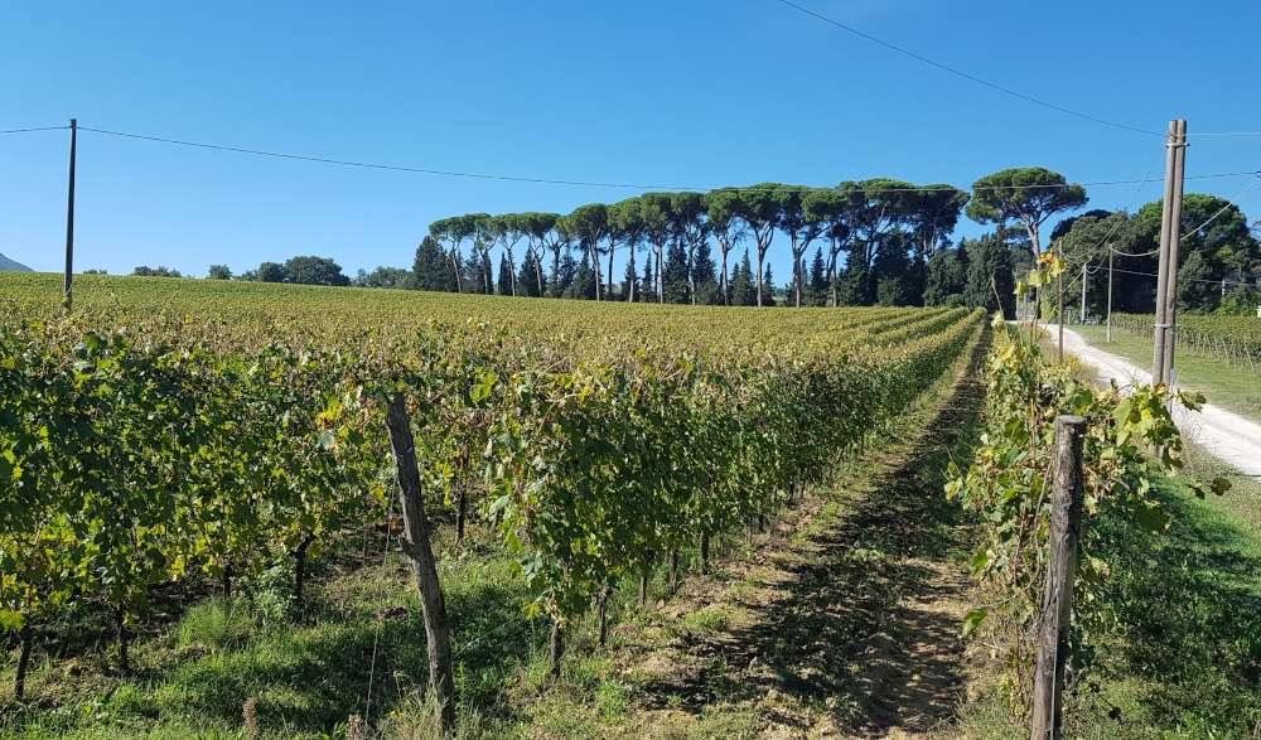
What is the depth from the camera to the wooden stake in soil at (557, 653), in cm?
394.9
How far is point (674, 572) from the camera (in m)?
5.305
